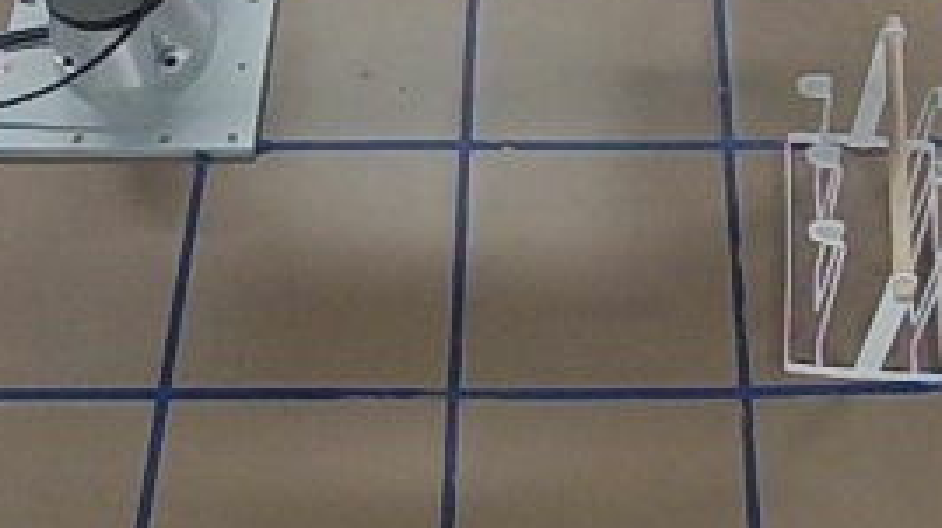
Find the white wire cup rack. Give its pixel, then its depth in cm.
(863, 246), 111.8 cm
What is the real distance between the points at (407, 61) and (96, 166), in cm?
29.8
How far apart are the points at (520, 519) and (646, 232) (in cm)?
27.7
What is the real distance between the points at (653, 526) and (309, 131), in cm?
47.9
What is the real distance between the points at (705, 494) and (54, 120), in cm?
67.4
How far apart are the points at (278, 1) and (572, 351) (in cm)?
46.7
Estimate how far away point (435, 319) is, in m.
1.090
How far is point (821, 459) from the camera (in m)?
1.031
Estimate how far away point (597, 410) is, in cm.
105.5
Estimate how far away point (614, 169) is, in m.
1.168
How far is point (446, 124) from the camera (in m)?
1.191
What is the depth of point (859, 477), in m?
1.025
